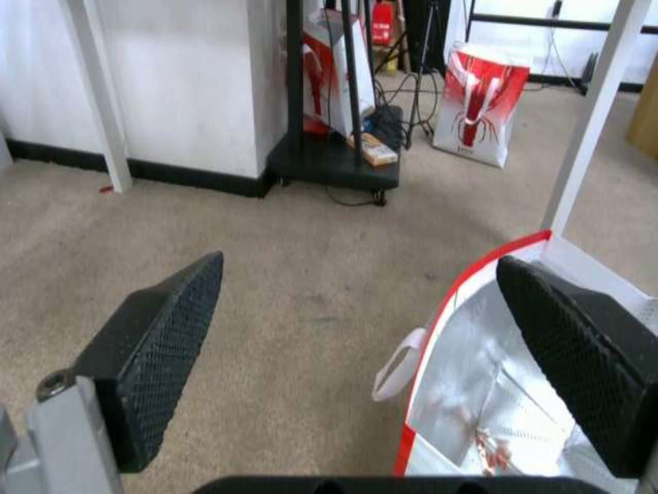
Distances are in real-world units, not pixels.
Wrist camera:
**distance from point (186, 153) to point (484, 82)?**
105.4 cm.

**Compute the norm of the vector from point (487, 53) to the black cart at (336, 161).**
68.7 cm.

**What's the distance from my viewpoint to point (186, 153)?**
101.5 cm.

**How far into the scene is the black cart at (336, 161), counting from the camera?**
105.0 cm.

